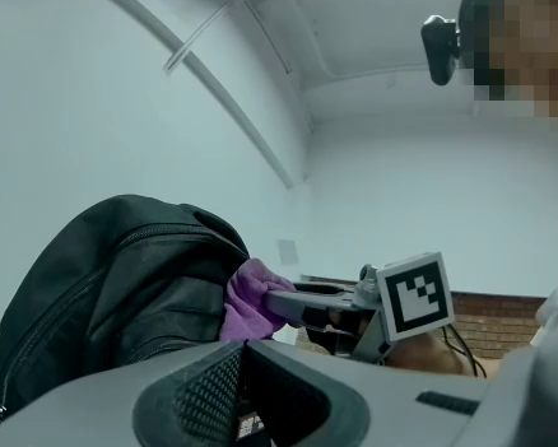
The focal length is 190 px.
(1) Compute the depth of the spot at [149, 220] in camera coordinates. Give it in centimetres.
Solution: Approx. 12.9 centimetres
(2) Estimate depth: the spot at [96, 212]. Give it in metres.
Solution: Approx. 0.115 metres
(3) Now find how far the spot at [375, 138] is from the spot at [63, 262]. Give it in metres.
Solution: Approx. 2.175 metres
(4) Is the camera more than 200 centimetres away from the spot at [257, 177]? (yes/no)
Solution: No
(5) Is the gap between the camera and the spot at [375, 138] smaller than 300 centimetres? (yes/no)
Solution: Yes
